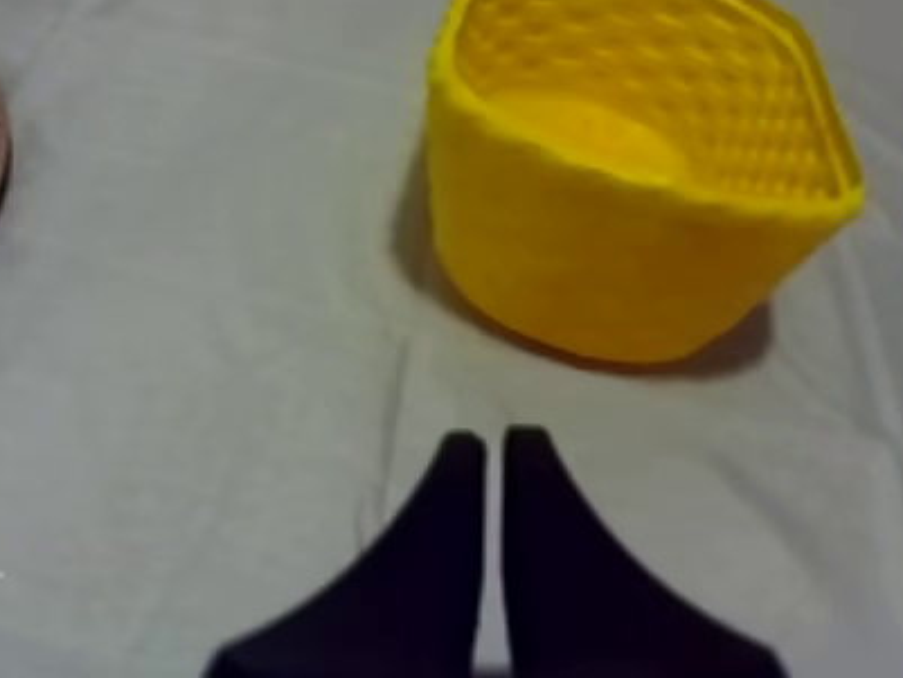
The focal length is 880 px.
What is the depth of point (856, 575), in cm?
32.2
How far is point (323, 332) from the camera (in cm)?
34.0
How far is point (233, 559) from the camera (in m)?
0.262
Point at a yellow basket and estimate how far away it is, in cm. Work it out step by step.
Position in the image: (591, 226)
Endpoints: (431, 82), (832, 232)
Size in pixels = √((832 − 431)² + (232 − 82)²) = 428 px
True size ≈ 15.7 cm
Depth = focal length × true size / size in pixels = 880 × 15.7 / 428 = 32.3 cm
